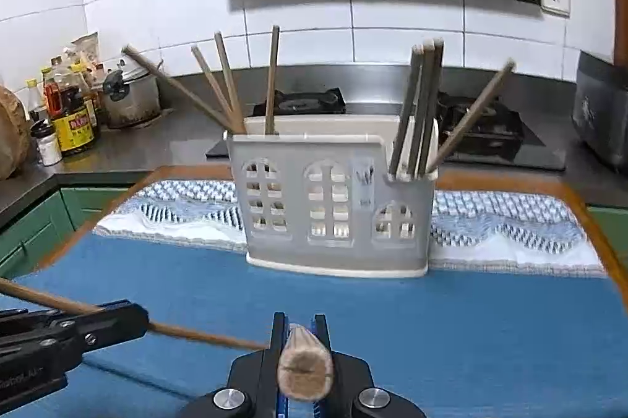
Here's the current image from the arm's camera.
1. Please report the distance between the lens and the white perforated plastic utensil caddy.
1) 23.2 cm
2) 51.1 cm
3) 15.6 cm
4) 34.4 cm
4
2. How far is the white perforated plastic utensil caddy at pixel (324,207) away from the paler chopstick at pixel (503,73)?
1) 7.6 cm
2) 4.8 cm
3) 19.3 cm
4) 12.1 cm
3
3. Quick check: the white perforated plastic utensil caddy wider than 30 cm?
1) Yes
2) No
2
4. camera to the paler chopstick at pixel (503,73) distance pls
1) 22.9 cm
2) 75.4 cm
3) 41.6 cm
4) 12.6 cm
1
